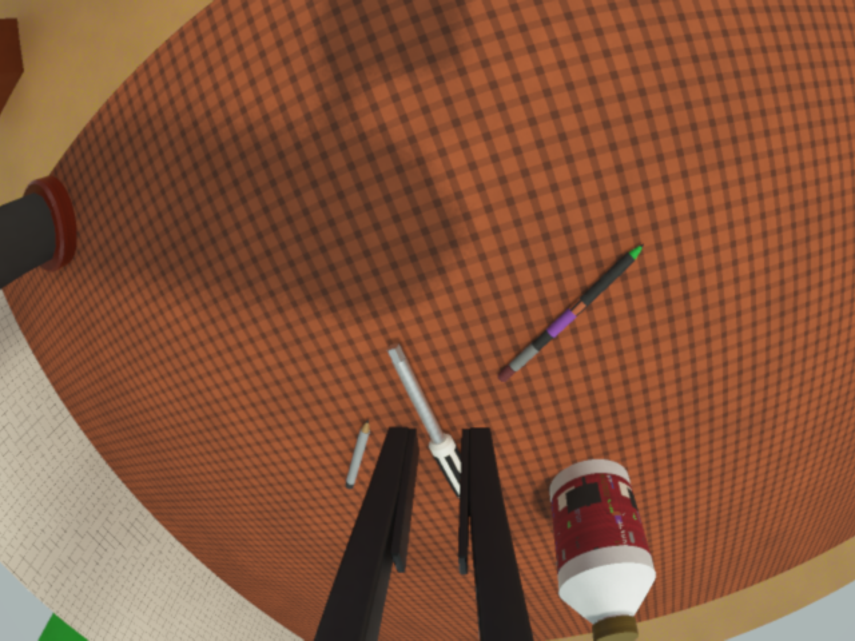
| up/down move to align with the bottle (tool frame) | down by 168 mm |
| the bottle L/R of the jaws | right |
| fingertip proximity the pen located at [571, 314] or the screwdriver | the pen |
